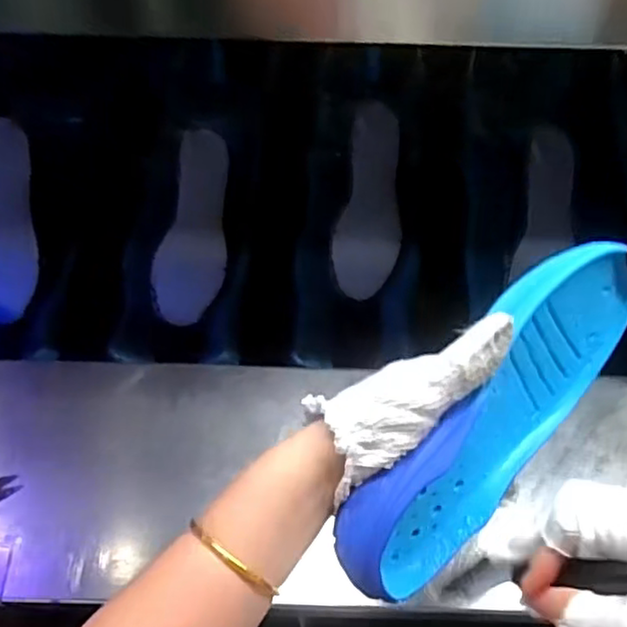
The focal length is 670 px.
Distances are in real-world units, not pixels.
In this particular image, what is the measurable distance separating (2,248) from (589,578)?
0.74 m

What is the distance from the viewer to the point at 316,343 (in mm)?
753

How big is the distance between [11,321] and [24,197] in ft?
0.45

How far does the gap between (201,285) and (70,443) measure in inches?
9.23

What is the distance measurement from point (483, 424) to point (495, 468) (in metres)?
0.03

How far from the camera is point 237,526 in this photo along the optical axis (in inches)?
13.27

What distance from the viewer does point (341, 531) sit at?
0.35 meters

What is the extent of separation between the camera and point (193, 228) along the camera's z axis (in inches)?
32.28

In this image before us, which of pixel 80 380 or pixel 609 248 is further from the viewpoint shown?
pixel 80 380

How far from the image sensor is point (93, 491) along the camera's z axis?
2.060ft

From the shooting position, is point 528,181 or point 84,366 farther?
point 528,181

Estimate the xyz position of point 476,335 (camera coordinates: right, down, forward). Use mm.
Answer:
(87, 14, 350)

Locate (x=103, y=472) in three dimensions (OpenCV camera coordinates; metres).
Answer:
(-0.190, 0.153, 0.637)

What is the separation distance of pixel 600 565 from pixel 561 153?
1.968 feet

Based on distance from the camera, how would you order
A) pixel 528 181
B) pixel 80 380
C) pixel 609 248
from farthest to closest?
pixel 528 181 → pixel 80 380 → pixel 609 248

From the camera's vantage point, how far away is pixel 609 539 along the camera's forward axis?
10.88 inches

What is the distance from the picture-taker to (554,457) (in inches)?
23.08

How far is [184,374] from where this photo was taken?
0.69m

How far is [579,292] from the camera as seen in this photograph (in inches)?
14.94

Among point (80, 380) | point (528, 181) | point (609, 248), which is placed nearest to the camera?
point (609, 248)

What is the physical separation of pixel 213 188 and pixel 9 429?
0.34m

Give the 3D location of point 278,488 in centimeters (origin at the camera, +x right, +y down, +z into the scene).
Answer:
(-1.7, 9.2, 34.3)
